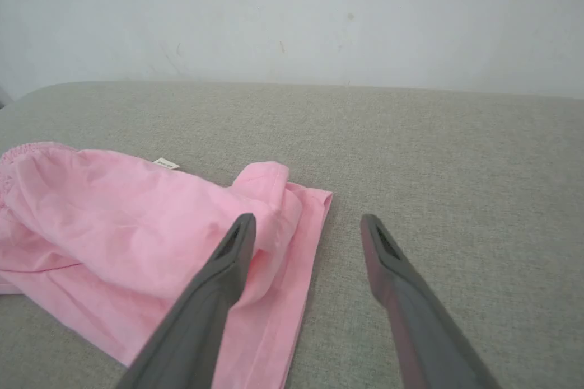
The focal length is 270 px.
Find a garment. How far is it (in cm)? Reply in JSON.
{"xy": [93, 233], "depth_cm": 17.4}
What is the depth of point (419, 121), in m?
0.29
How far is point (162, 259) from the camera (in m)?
0.16
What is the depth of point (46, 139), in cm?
34.5
